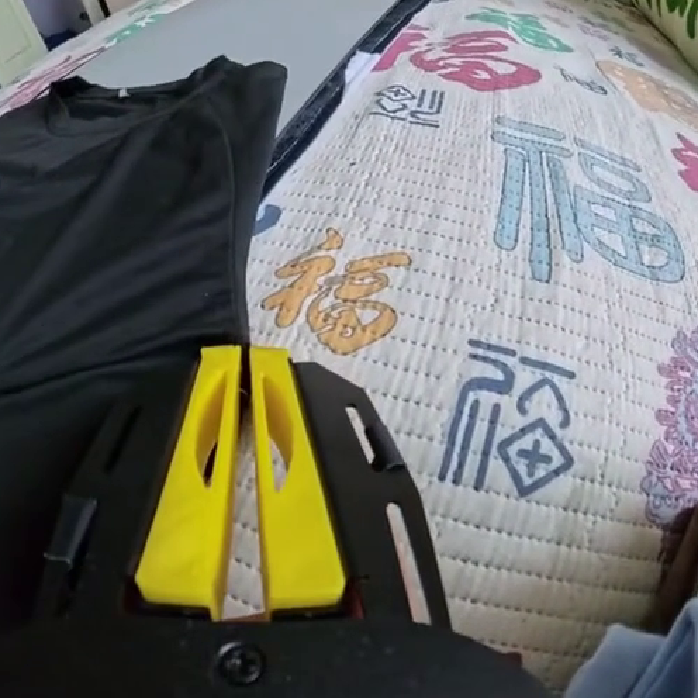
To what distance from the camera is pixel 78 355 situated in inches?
10.09

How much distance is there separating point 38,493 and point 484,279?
377 mm

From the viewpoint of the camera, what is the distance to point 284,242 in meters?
0.344

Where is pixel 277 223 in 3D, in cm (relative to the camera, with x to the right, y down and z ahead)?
(-6.3, -11.7, 35.6)

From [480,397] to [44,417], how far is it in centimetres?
31.5

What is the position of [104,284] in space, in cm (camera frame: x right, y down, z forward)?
(-20.4, -5.7, 29.1)

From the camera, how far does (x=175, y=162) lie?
36.2 centimetres

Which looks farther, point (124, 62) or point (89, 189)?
point (124, 62)

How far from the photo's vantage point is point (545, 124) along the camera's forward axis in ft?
1.504

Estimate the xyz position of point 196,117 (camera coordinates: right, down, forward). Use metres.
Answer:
(-0.160, -0.267, 0.387)

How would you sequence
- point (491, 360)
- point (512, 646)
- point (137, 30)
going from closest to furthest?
point (512, 646) → point (491, 360) → point (137, 30)

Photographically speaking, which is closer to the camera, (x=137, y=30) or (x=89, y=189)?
(x=89, y=189)

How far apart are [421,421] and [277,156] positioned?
30.3 centimetres

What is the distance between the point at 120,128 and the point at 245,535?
518mm

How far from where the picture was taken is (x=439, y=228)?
1.153ft

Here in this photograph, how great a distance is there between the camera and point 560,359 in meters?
0.288

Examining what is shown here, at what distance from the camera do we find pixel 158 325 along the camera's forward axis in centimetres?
28.1

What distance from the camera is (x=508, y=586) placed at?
0.695 feet

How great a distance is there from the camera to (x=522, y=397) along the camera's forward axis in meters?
0.273

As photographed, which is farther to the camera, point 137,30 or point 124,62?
point 137,30

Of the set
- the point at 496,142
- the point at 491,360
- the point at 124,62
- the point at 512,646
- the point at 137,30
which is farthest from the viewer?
the point at 137,30

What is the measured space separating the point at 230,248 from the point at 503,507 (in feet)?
0.938

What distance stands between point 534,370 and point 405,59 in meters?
0.541
